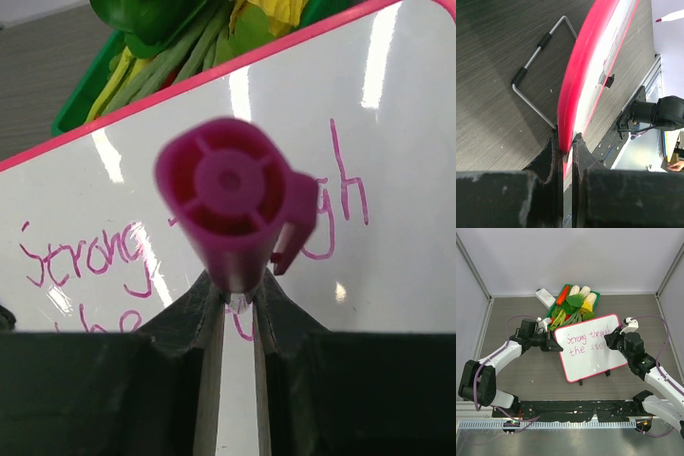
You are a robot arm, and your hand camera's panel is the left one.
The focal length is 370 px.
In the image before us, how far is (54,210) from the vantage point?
0.259 m

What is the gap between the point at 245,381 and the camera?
0.247 metres

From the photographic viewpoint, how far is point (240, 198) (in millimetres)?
60

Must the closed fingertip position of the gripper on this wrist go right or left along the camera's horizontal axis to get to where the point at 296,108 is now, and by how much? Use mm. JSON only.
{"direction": "right", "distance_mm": 34}

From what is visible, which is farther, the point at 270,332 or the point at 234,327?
the point at 234,327

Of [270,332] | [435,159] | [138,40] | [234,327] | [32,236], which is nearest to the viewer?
[270,332]

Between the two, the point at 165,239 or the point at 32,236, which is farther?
the point at 32,236

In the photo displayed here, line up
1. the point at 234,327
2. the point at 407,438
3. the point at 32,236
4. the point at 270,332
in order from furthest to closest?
the point at 32,236 → the point at 234,327 → the point at 270,332 → the point at 407,438

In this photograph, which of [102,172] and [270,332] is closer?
[270,332]

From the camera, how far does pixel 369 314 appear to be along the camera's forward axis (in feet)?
0.681

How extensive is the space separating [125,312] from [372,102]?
0.202m

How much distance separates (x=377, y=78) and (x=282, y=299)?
0.142m

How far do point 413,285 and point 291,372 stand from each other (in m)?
0.178

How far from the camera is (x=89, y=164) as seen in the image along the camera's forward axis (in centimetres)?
24.8

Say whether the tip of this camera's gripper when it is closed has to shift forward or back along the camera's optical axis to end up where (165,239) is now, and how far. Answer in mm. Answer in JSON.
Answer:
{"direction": "forward", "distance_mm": 92}

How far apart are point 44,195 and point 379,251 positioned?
0.220 meters

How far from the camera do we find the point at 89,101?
1.500 ft

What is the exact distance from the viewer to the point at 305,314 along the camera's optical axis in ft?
0.302

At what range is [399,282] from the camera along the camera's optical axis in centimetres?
19.8

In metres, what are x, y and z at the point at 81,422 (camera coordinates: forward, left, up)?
(0.030, 0.012, -0.015)

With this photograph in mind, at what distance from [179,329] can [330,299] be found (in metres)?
0.151

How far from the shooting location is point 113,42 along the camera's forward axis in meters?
0.446

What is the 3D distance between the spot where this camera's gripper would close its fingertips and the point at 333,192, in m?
0.085

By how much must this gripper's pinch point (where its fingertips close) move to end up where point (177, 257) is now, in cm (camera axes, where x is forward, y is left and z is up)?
(9.2, 3.6, -0.1)

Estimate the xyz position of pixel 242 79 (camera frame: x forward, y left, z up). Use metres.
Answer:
(0.211, -0.009, 0.085)

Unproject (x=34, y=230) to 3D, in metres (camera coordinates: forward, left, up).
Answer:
(0.265, 0.135, -0.002)

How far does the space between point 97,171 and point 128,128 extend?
0.116 feet
